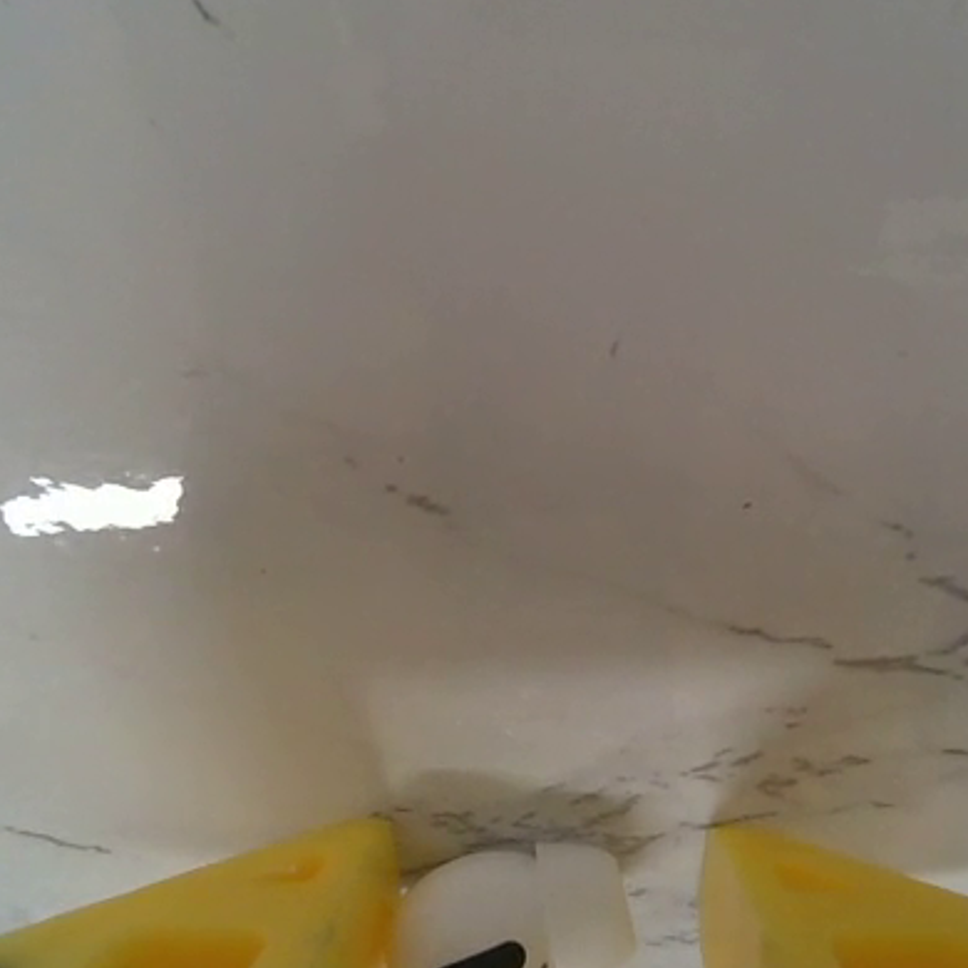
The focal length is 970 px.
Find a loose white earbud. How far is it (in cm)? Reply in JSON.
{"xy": [500, 946], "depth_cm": 8.3}
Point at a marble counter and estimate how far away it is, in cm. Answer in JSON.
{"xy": [547, 264], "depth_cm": 6.1}
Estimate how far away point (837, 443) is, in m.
0.067
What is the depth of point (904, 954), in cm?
7.0
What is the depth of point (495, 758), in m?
0.085
